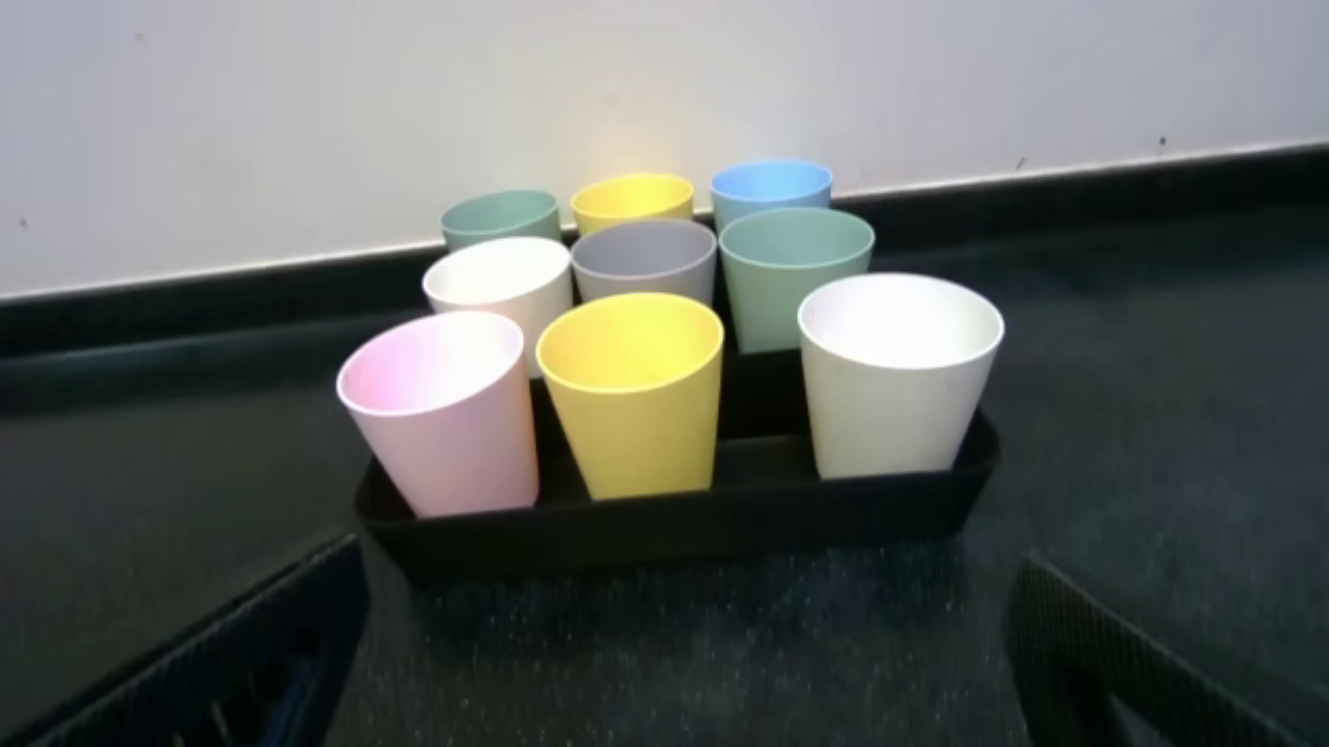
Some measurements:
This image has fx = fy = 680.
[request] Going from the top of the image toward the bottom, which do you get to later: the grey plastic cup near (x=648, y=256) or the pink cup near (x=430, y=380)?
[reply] The pink cup
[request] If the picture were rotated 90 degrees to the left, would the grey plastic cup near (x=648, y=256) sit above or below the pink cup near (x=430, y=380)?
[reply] Above
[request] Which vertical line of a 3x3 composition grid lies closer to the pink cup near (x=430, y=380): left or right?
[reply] Left
